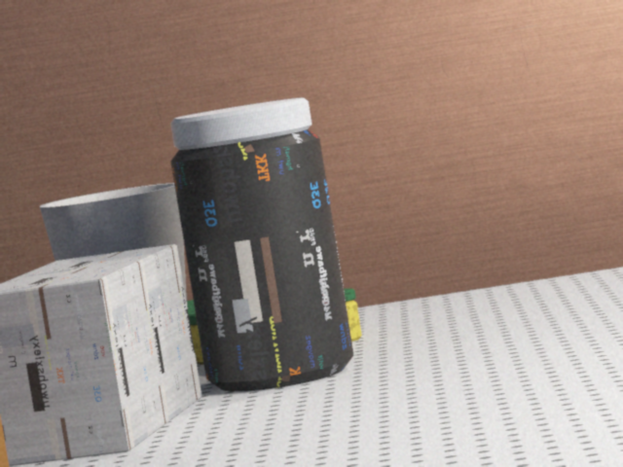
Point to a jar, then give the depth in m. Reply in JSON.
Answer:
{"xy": [260, 246], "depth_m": 1.112}

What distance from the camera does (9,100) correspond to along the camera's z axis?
5.505 feet

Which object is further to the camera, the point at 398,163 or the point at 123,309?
the point at 398,163

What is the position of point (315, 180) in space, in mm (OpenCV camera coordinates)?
(2, -25, 1128)

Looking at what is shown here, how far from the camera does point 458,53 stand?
5.466 feet

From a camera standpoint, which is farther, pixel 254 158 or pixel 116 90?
pixel 116 90

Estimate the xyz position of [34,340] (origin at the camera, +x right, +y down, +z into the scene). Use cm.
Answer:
(-11.8, 4.6, 101.1)

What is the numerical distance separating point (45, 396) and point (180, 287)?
127 mm

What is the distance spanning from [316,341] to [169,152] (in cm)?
57.6

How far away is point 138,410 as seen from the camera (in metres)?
1.029

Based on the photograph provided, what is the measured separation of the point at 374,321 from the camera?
1.316 meters

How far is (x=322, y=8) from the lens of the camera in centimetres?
166.6

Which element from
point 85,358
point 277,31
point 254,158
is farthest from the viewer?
point 277,31

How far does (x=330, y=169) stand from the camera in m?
1.676

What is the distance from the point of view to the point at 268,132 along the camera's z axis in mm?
1113

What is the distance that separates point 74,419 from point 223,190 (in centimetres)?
15.4

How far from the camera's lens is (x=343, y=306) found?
3.741ft

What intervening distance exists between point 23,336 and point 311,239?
0.560ft
